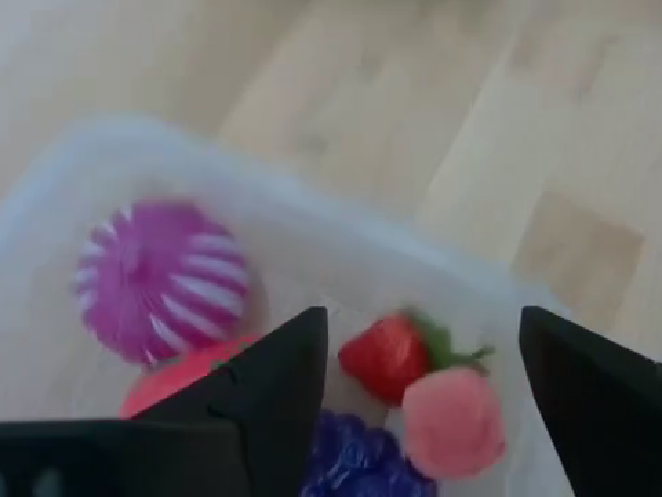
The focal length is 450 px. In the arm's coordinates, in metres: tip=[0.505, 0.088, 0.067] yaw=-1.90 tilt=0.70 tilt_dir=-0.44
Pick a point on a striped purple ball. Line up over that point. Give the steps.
Striped purple ball: pixel (164, 280)
Going straight down, the gripper lands at: (407, 351)
Offset right in the picture ≈ -0.075 m
Offset up in the picture ≈ 0.018 m
Picture right, in the arm's axes = (cos(yaw), sin(yaw)) = (cos(-1.90), sin(-1.90)) = (-0.323, -0.946)
Picture up, in the arm's axes = (-sin(yaw), cos(yaw)) = (0.946, -0.323)
Move = offset right * picture right + offset up * picture up = -0.075 * (-0.323, -0.946) + 0.018 * (0.946, -0.323) = (0.041, 0.065) m
Target = tip + move = (0.505, 0.088) + (0.041, 0.065) = (0.546, 0.153) m
Distance to move = sqrt(0.041^2 + 0.065^2) = 0.077 m
Lined up before moving (within 0.02 m)? 0.077 >= 0.02, so no
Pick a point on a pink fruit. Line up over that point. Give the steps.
Pink fruit: pixel (451, 423)
Going straight down, the gripper lands at: (407, 351)
Offset right in the picture ≈ 0.012 m
Offset up in the picture ≈ -0.021 m
Picture right, in the arm's axes = (cos(yaw), sin(yaw)) = (cos(-1.90), sin(-1.90)) = (-0.323, -0.946)
Picture up, in the arm's axes = (-sin(yaw), cos(yaw)) = (0.946, -0.323)
Move = offset right * picture right + offset up * picture up = 0.012 * (-0.323, -0.946) + (-0.021) * (0.946, -0.323) = (-0.024, -0.005) m
Target = tip + move = (0.505, 0.088) + (-0.024, -0.005) = (0.481, 0.083) m
Distance to move = sqrt((-0.024)^2 + (-0.005)^2) = 0.025 m
Lined up before moving (within 0.02 m)? 0.025 >= 0.02, so no
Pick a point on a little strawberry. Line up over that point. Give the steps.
Little strawberry: pixel (389, 355)
Going straight down, the gripper lands at: (407, 351)
Offset right in the picture ≈ -0.005 m
Offset up in the picture ≈ -0.001 m
Picture right, in the arm's axes = (cos(yaw), sin(yaw)) = (cos(-1.90), sin(-1.90)) = (-0.323, -0.946)
Picture up, in the arm's axes = (-sin(yaw), cos(yaw)) = (0.946, -0.323)
Move = offset right * picture right + offset up * picture up = -0.005 * (-0.323, -0.946) + (-0.001) * (0.946, -0.323) = (0.001, 0.005) m
Target = tip + move = (0.505, 0.088) + (0.001, 0.005) = (0.506, 0.093) m
Distance to move = sqrt(0.001^2 + 0.005^2) = 0.005 m
Lined up before moving (within 0.02 m)? 0.005 < 0.02, so yes
